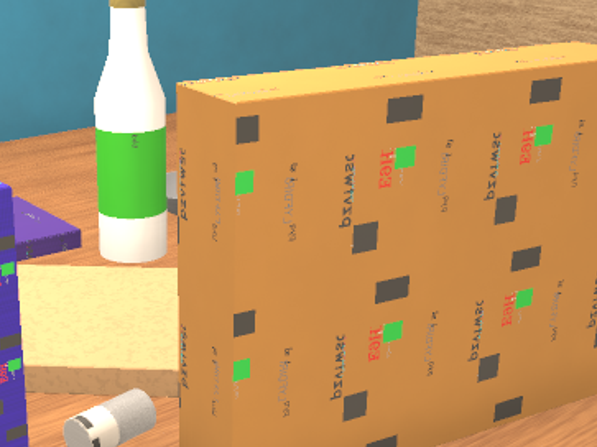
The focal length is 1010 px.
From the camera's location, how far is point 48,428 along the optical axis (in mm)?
588

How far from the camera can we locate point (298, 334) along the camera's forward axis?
50.8 centimetres

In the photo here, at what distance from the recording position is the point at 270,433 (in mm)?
516

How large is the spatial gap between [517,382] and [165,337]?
8.88 inches

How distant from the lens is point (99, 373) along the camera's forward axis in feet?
2.052

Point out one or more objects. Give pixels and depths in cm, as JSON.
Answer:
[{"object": "box", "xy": [395, 255], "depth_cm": 53.0}, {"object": "battery", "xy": [109, 424], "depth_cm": 55.5}, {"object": "bottle", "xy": [130, 137], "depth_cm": 82.6}]

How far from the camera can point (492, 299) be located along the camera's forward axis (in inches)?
22.91

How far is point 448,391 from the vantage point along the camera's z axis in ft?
1.913

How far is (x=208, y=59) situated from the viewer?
1470mm

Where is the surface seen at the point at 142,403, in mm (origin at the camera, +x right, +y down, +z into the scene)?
(-90, 105, 576)

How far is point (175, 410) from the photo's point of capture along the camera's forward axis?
24.31 inches

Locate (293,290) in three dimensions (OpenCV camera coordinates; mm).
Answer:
(-3, 33, 498)
